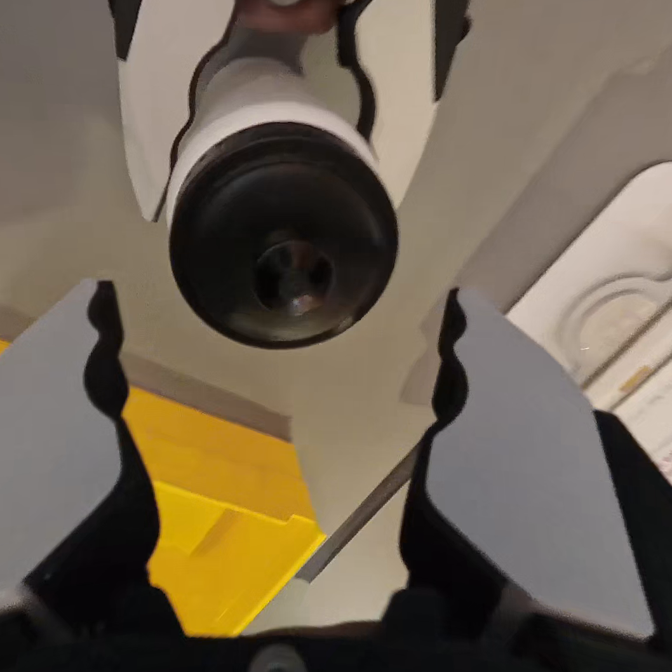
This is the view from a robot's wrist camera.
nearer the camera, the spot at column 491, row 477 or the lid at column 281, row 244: the spot at column 491, row 477
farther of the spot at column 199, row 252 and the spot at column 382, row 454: the spot at column 382, row 454
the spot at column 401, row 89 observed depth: 0.18 meters
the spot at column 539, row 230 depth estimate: 0.40 meters
